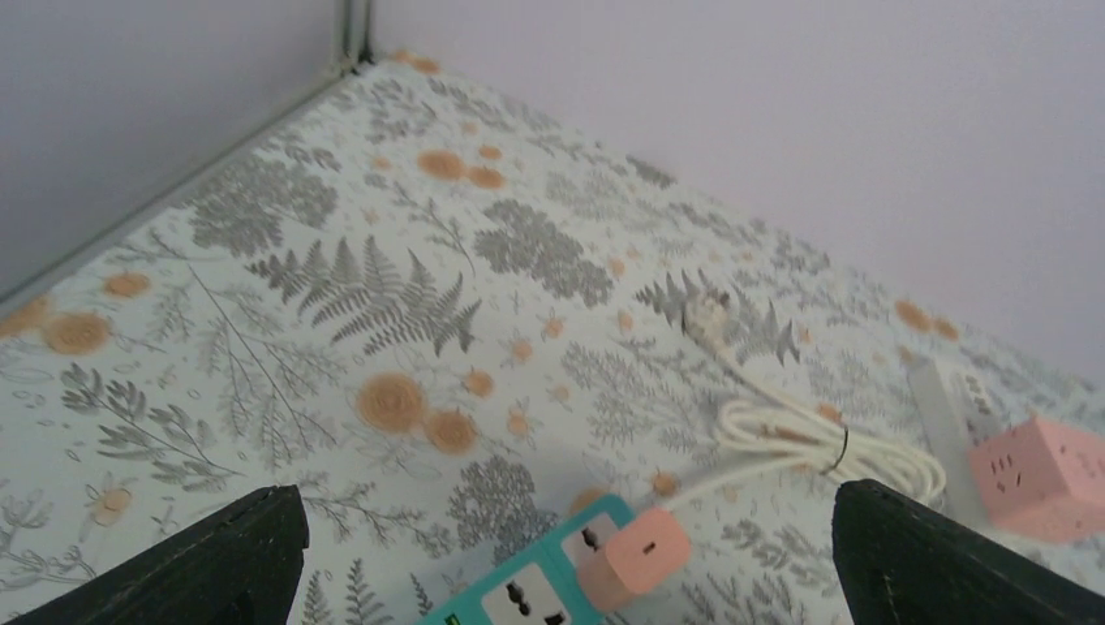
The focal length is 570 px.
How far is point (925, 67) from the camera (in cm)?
45.8
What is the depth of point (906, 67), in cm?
46.3
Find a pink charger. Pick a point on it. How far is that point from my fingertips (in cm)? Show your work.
Where the fingertips would meet: at (565, 514), depth ≈ 9.5 cm
Pink charger: at (1037, 465), depth ≈ 37.1 cm
Forward = object depth − fingertip depth = 37.1 − 9.5 = 27.6 cm
Right of the fingertips ≈ 32.0 cm
Down from the fingertips ≈ 6.8 cm
Distance = √(forward² + right² + down²) = √(27.6² + 32.0² + 6.8²) = 42.8 cm
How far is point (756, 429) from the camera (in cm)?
40.6
